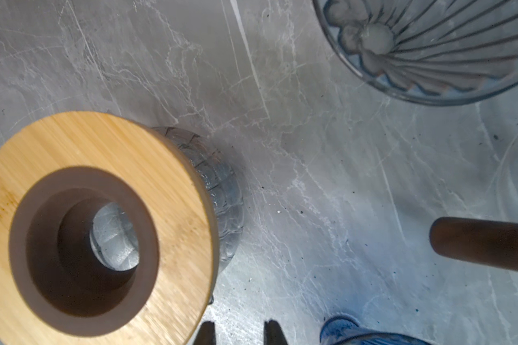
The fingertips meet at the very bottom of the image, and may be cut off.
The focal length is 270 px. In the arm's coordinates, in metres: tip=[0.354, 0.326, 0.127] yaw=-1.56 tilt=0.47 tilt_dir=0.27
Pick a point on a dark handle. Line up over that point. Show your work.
Dark handle: pixel (510, 251)
Spot straight below the gripper: (261, 249)
Error right in the picture: about 0.118 m
Error up in the picture: about 0.019 m
Picture right, in the arm's axes = (cos(yaw), sin(yaw)) = (cos(-1.56), sin(-1.56)) = (0.011, -1.000)
Picture up, in the arm's axes = (-sin(yaw), cos(yaw)) = (1.000, 0.011)
Move = error right * picture right + error up * picture up = 0.118 * (0.011, -1.000) + 0.019 * (1.000, 0.011) = (0.020, -0.118) m
Target = tip + move = (0.354, 0.326) + (0.020, -0.118) = (0.374, 0.208) m
Length of the move = sqrt(0.020^2 + (-0.118)^2) = 0.120 m
Already lined up (within 0.02 m)? 0.120 >= 0.02, so no
